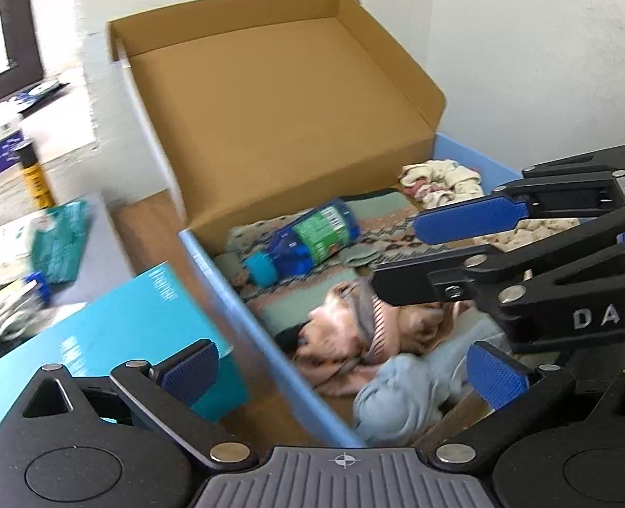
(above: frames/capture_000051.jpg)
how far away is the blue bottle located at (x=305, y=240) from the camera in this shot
31.7 centimeters

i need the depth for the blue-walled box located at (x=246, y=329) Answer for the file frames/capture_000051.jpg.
25.1 centimeters

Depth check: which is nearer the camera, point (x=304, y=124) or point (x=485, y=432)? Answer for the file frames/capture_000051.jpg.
point (x=485, y=432)

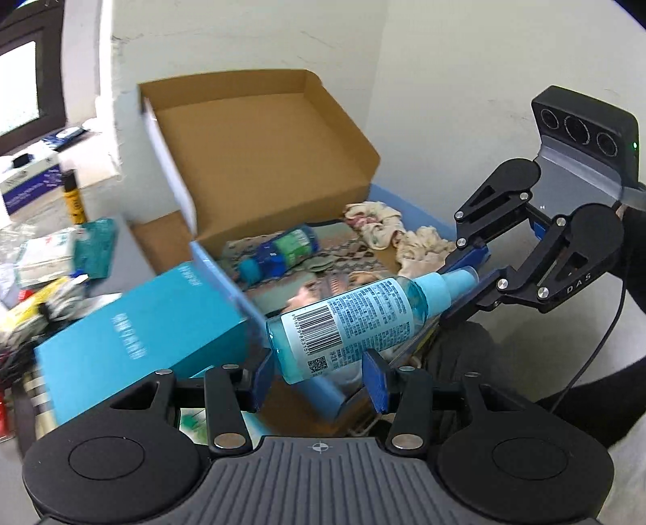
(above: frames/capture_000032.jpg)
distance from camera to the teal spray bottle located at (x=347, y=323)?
14.8 centimeters

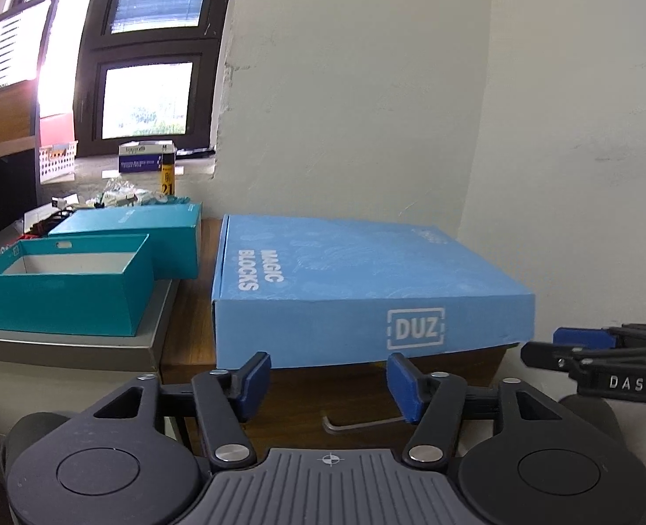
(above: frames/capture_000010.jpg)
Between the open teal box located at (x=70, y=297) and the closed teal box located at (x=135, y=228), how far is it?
10.4 centimeters

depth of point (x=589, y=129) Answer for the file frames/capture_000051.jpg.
44.0 centimeters

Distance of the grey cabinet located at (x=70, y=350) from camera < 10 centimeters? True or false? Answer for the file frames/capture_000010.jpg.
false

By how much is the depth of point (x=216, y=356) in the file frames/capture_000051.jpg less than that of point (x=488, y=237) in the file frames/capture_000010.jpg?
53.1 centimeters

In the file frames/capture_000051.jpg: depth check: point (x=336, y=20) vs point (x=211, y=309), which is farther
point (x=336, y=20)

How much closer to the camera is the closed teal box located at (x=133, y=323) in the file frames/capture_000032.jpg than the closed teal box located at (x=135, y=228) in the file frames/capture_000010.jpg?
7.9 centimeters

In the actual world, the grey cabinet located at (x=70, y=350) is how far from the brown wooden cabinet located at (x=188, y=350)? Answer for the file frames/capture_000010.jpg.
10.6 centimeters

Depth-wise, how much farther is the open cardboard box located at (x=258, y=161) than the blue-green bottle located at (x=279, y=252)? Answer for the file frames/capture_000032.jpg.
6.7 centimeters

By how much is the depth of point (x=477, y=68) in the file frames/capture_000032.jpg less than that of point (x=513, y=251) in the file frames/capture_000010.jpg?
16.0 centimeters

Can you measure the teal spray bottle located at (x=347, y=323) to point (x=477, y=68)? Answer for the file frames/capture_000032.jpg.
61.1 centimeters

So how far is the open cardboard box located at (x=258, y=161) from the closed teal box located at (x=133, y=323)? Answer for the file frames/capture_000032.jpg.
30.6 centimeters

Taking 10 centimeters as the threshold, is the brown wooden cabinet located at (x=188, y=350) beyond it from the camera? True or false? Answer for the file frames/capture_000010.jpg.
true

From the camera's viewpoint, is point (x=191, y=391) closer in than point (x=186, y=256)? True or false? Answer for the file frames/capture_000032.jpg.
true

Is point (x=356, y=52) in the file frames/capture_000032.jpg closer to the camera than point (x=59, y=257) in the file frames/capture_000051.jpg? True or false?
false

